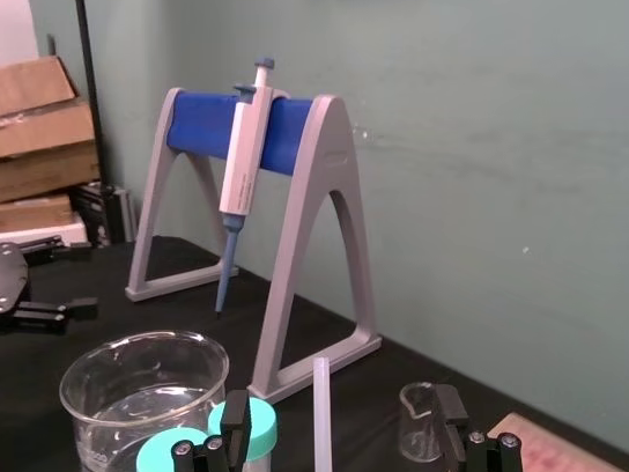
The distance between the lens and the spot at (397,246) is 84 cm.
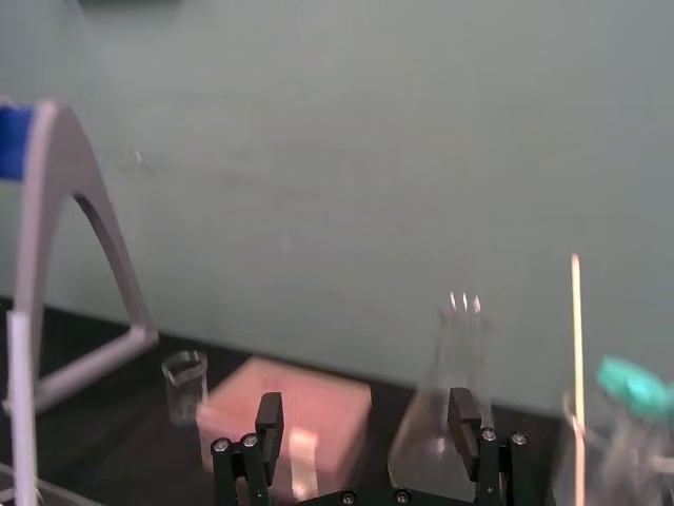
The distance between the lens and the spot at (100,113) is 80 cm.
